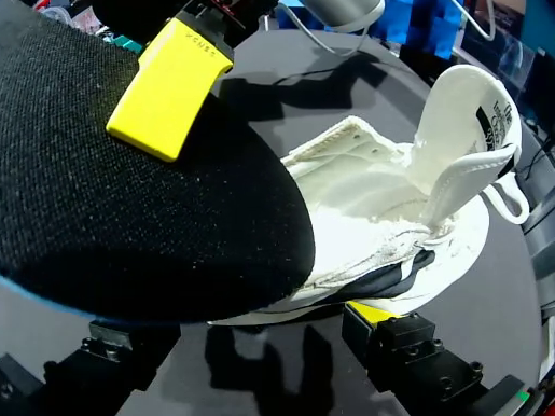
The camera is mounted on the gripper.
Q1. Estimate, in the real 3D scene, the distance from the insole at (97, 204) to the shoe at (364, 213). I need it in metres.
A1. ~0.179 m.

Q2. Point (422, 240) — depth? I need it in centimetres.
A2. ~9.4 cm.

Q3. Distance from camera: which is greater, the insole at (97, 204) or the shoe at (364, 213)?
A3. The shoe.

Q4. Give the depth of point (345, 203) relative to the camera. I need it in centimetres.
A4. ~16.7 cm.

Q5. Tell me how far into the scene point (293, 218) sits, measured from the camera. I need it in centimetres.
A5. ~9.5 cm.

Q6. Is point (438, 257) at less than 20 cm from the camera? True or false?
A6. True.

